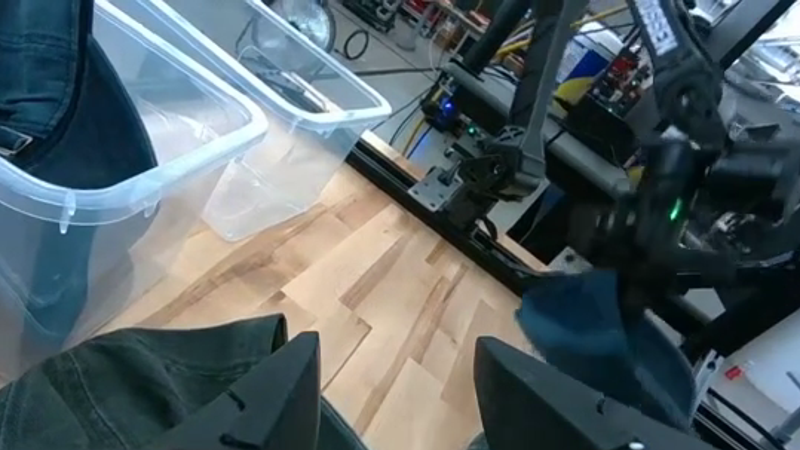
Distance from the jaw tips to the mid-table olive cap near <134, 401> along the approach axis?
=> 14.0 centimeters
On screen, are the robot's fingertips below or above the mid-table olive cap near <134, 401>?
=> above
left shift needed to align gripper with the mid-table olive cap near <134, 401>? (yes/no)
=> yes
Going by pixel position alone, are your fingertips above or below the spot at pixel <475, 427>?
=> above
